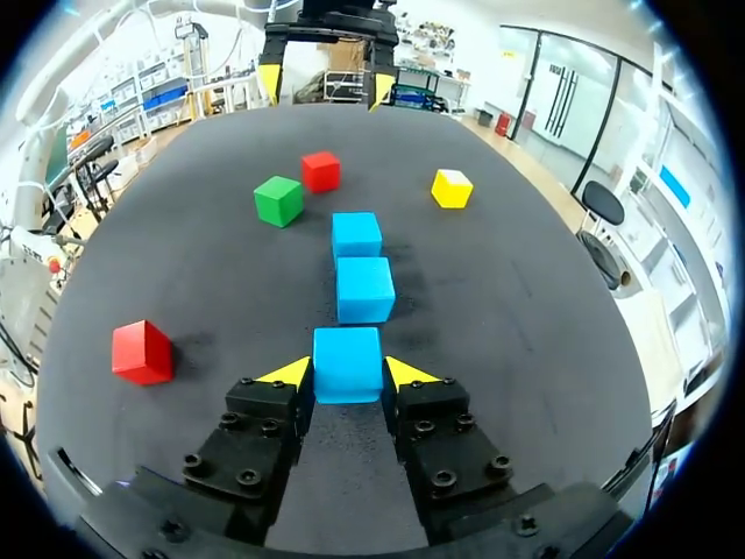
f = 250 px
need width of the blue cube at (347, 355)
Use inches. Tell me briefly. The blue cube at (347, 355) is approximately 1.1 in in width.
